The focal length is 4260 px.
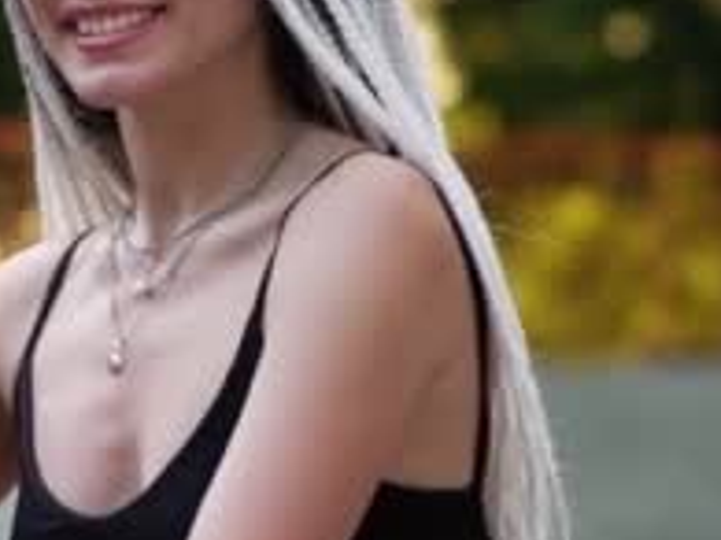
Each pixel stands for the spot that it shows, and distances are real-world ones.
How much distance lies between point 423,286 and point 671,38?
30.3m

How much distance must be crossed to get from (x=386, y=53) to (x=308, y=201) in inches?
4.9

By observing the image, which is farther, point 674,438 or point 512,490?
point 674,438

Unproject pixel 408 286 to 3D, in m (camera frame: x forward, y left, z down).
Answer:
(2.51, -0.03, 0.01)

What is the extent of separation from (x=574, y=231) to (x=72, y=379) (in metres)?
21.8

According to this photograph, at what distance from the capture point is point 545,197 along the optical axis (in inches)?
953

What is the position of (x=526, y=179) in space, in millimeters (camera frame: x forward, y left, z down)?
(24032, -936, -510)

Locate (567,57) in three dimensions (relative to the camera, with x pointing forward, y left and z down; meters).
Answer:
(32.88, -1.59, -1.64)

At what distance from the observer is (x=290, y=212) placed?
8.42 ft

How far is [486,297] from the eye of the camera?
2584 millimetres

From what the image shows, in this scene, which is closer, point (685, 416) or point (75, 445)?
point (75, 445)

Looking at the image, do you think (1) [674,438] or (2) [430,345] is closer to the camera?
(2) [430,345]

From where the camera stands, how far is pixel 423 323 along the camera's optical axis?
251 cm

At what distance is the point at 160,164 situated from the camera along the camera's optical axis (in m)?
2.74

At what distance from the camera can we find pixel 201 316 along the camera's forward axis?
2610 millimetres

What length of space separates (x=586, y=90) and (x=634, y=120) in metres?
0.45

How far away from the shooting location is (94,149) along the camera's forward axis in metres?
2.86

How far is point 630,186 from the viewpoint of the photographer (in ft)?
79.9

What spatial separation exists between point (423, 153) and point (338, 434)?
233 millimetres

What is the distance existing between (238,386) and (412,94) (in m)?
0.22

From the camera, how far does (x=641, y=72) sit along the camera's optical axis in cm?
3304
